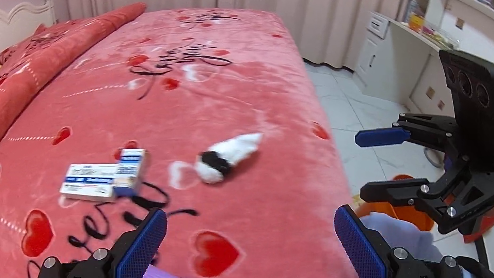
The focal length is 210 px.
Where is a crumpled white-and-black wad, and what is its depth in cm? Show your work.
Pixel: (228, 154)
Endpoints: (199, 177), (250, 133)
Apparent size = √((250 − 199)² + (177 − 133)²) = 67 px
True size ≈ 9.1 cm
Depth = focal length × true size / apparent size = 210 × 9.1 / 67 = 28.5 cm
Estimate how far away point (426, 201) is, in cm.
10.2
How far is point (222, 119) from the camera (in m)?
0.376
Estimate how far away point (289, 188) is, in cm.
29.0
